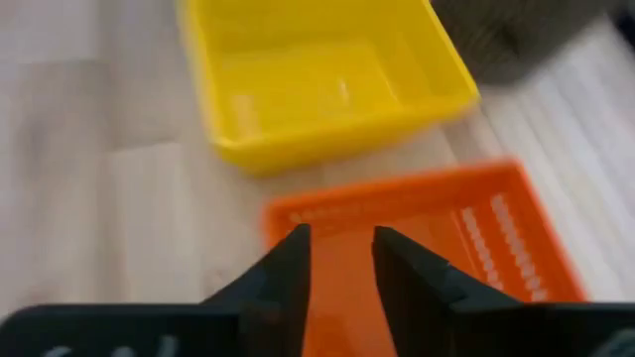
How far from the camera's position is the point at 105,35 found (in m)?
0.241

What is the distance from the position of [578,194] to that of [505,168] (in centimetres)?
14.8

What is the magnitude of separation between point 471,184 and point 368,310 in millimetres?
99

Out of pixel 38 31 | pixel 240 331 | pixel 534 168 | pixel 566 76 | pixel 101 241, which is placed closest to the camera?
pixel 240 331

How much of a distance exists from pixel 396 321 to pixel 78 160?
8.44 inches

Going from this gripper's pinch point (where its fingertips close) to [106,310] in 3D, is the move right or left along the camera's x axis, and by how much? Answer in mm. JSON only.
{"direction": "left", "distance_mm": 33}

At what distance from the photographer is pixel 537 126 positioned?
0.290 m

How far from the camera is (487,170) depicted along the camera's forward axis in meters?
0.180

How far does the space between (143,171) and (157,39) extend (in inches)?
4.39

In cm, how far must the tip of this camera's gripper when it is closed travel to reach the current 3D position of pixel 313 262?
10.1

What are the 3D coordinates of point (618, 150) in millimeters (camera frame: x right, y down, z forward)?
(285, -29, 300)

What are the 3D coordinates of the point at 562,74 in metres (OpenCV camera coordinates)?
(0.252, -0.108, 0.325)

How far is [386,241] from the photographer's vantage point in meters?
0.091

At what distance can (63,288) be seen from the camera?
6.93 inches

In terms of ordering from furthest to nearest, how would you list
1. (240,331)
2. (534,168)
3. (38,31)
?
(534,168)
(38,31)
(240,331)

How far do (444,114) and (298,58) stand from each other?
0.121m

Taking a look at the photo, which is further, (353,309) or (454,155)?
(454,155)

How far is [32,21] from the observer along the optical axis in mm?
234

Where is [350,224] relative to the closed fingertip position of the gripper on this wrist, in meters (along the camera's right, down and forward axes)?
(0.012, 0.010, 0.099)

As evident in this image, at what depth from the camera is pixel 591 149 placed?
29.3 centimetres

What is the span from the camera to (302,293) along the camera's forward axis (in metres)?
0.078

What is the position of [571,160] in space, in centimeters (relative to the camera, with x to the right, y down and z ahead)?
(22.7, -1.8, 28.3)

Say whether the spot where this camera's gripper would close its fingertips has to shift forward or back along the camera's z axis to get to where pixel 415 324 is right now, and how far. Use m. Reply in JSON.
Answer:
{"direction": "back", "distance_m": 0.036}

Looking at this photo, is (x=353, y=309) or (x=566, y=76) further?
(x=566, y=76)

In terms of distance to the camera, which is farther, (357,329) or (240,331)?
(357,329)

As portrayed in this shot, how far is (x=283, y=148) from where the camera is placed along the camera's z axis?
0.574 ft

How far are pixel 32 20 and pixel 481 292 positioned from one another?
1.071 feet
